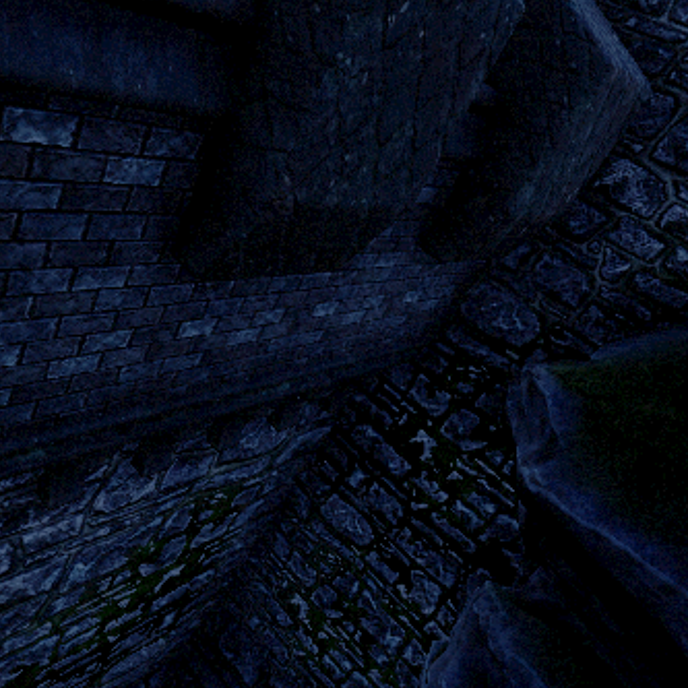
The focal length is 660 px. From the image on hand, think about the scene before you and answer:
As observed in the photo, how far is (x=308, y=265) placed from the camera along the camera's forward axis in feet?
14.1

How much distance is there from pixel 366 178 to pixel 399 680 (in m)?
7.83

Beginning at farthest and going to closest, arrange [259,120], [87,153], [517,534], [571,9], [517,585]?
[517,534], [517,585], [571,9], [259,120], [87,153]

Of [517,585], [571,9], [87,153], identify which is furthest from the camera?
[517,585]

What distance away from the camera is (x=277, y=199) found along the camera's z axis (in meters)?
3.28

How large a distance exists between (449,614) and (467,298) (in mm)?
4043

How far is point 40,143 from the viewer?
8.73 feet

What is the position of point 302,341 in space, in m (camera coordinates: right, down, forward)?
(-0.39, 0.00, 5.69)

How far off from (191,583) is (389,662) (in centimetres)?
304

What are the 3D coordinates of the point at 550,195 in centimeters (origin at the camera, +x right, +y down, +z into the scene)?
(167, -121, 621)

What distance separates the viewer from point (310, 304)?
5378 millimetres

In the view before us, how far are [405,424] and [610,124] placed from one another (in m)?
4.01

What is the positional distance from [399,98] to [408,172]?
0.60 m

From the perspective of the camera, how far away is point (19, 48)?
232cm

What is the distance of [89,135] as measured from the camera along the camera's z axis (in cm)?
283

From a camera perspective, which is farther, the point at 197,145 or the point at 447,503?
the point at 447,503

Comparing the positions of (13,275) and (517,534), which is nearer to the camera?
(13,275)

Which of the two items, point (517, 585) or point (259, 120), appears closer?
point (259, 120)

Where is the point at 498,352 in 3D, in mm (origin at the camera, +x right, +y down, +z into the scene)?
(1668, 142, 7963)

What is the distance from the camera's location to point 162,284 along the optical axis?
12.5 ft

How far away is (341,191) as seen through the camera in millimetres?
3644

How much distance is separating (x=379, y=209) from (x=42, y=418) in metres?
2.36

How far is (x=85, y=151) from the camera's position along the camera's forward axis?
9.39 feet
